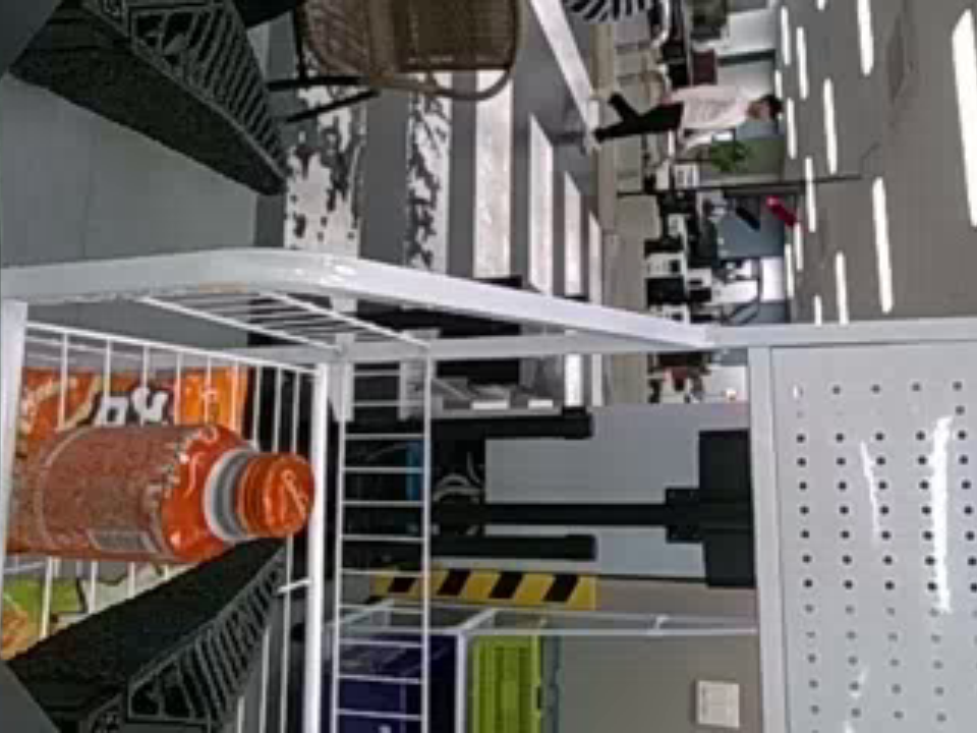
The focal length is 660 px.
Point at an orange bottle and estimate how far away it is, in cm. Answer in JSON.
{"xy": [135, 493], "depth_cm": 28.4}
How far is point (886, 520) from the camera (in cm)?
43.0
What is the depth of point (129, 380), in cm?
54.8
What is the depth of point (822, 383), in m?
0.45
